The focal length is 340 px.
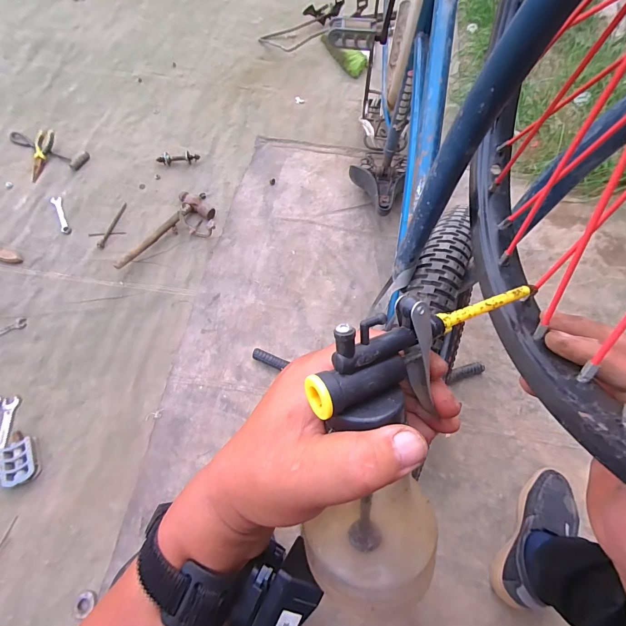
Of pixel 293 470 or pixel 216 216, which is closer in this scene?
pixel 293 470

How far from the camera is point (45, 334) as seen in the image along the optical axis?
861mm

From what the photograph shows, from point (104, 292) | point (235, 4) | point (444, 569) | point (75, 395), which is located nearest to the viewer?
point (444, 569)

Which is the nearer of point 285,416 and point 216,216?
point 285,416

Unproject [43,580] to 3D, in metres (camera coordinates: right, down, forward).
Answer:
(-0.521, 0.518, 0.650)

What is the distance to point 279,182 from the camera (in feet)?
3.522

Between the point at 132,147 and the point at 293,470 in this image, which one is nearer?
the point at 293,470

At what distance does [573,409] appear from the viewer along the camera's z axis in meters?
0.155

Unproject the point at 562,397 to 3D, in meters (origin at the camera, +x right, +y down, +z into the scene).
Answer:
(0.120, 0.041, 0.162)

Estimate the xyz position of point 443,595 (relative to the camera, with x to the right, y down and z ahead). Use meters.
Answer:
(0.248, 0.537, 0.639)

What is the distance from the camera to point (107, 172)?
3.390 feet

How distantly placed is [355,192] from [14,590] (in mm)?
1222

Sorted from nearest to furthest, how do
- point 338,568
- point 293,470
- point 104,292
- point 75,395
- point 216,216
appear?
point 293,470 → point 338,568 → point 75,395 → point 104,292 → point 216,216

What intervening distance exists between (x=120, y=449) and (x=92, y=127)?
1.041m

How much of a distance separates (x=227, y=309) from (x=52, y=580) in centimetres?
64.9

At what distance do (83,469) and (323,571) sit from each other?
2.482 feet

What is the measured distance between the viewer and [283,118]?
3.799ft

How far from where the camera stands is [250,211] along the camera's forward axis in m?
1.028

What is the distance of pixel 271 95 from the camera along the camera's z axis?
1207 mm

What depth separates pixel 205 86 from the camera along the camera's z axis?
1.203 meters

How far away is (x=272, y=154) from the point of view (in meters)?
1.112

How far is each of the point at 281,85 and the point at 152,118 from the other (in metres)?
0.474

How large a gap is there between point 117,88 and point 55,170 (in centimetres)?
40.3
